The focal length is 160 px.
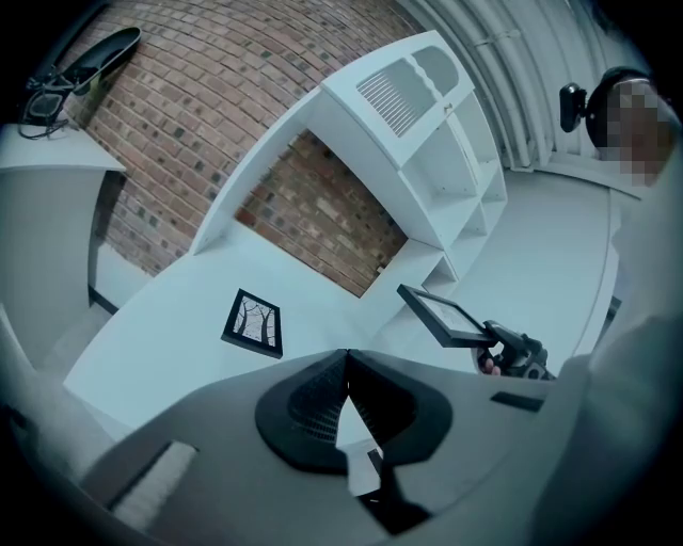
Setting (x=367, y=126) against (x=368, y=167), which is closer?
(x=367, y=126)

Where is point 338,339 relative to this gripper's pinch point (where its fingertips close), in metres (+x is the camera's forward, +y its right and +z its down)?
(0.386, -0.026, 0.169)

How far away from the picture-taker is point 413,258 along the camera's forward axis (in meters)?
0.746

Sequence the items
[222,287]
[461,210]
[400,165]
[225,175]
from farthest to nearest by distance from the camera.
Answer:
[461,210] > [225,175] > [400,165] > [222,287]

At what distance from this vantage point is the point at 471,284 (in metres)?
1.006

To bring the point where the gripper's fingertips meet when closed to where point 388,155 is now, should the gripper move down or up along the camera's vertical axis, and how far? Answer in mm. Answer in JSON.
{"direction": "up", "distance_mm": 370}

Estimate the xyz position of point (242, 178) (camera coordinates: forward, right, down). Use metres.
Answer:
(0.325, -0.248, -0.225)

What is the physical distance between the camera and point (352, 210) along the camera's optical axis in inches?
29.30

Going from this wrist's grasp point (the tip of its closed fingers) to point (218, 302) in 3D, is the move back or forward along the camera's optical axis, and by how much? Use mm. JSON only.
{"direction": "forward", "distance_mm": 166}

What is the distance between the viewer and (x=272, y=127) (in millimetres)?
271

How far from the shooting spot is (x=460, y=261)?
818 millimetres

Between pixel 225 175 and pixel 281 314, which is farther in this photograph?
pixel 225 175

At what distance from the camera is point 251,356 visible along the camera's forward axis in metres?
0.234

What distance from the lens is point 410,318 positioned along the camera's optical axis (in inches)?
34.86

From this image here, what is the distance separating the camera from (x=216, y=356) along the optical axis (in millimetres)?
186

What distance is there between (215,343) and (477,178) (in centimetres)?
101.9

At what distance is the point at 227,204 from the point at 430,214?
0.870 metres

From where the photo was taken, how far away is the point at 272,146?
34.7 cm

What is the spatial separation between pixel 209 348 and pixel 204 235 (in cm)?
27.6

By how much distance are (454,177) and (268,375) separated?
0.923 metres

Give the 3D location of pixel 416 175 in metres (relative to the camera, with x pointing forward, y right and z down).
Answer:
(0.708, 0.364, -0.481)

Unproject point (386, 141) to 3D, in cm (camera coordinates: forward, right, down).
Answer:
(35.5, 11.2, -34.4)

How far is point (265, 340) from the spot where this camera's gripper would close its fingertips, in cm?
24.3

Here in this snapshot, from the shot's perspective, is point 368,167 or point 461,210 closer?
point 368,167

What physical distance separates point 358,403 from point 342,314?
63.8cm

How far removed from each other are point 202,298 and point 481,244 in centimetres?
120.3

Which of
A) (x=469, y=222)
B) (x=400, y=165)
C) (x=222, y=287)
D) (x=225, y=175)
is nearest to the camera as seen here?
(x=222, y=287)
